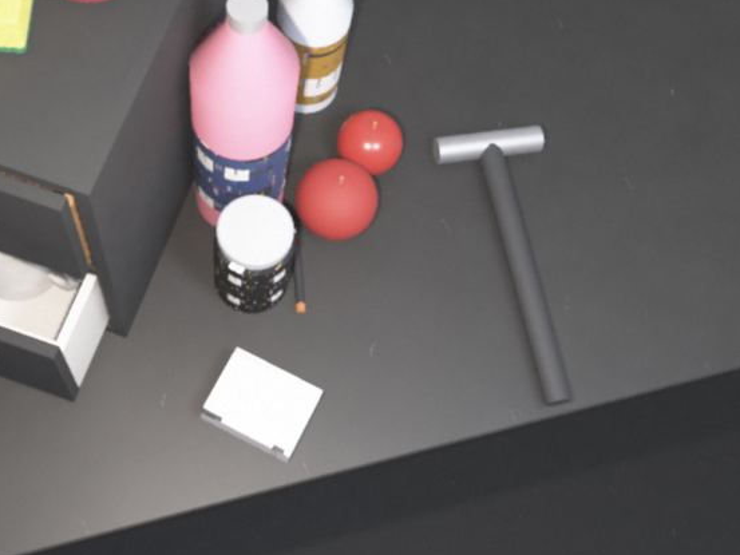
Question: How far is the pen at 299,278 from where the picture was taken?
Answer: 1.000 metres

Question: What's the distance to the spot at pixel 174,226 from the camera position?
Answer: 1.011 metres

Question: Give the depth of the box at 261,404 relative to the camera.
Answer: 0.930 metres

